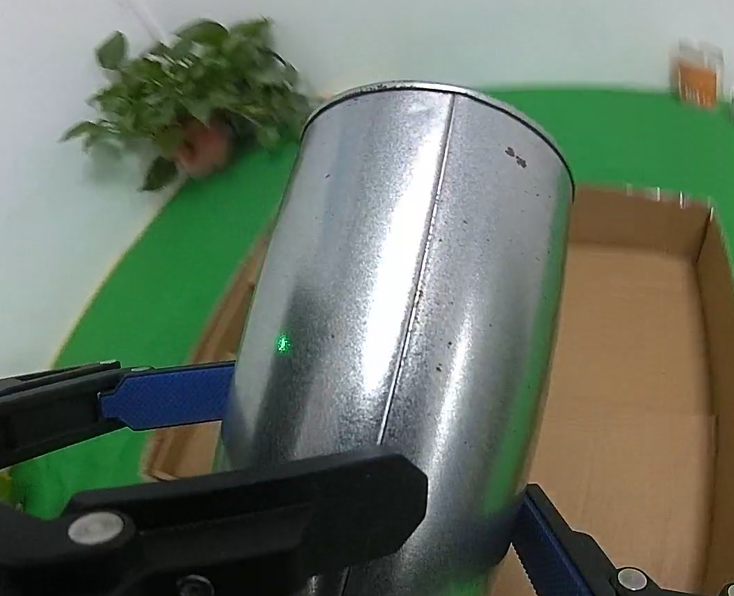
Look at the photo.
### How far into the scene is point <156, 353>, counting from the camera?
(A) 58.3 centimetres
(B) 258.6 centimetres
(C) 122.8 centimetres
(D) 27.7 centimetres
(A) 58.3 centimetres

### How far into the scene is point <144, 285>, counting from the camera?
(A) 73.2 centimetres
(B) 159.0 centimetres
(A) 73.2 centimetres

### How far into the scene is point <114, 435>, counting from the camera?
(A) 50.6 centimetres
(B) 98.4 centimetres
(A) 50.6 centimetres

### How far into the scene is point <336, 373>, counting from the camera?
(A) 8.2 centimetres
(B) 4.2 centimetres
(A) 8.2 centimetres

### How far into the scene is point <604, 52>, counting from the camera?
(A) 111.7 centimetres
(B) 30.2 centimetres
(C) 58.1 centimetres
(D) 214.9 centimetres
(C) 58.1 centimetres

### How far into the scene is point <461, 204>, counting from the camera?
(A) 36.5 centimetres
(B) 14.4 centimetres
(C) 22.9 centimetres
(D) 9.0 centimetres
(D) 9.0 centimetres

